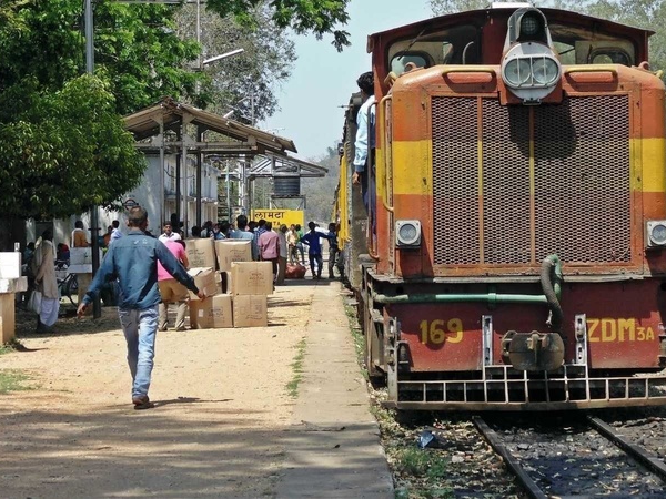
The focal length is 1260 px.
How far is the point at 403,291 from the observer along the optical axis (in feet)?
33.3

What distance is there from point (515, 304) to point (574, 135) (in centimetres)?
146

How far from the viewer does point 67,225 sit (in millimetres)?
38053

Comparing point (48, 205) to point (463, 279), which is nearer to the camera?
point (463, 279)

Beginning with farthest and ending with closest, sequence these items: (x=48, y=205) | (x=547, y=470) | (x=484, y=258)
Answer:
(x=48, y=205), (x=484, y=258), (x=547, y=470)

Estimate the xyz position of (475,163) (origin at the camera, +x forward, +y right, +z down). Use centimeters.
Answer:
(1022, 116, -70)

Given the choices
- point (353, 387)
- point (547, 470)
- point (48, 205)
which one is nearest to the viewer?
point (547, 470)

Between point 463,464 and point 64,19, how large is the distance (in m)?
14.5

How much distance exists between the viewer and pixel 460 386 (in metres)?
10.2

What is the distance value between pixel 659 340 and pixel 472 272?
161cm

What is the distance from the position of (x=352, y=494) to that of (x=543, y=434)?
319 cm

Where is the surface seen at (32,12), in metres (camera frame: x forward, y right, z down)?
(20.94, -4.97, -3.93)

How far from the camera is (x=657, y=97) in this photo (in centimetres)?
1024

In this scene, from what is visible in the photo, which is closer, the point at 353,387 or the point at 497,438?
the point at 497,438

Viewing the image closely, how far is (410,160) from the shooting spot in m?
10.1

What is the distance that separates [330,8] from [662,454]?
58.6 feet

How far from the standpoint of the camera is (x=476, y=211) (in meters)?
10.3

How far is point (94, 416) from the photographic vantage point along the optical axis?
11.0 meters

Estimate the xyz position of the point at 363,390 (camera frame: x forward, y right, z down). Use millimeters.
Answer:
(12067, 293, 1359)

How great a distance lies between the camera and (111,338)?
18.7 m

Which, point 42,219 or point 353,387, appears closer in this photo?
point 353,387

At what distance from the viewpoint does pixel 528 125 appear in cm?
1020

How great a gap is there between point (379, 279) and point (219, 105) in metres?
48.4
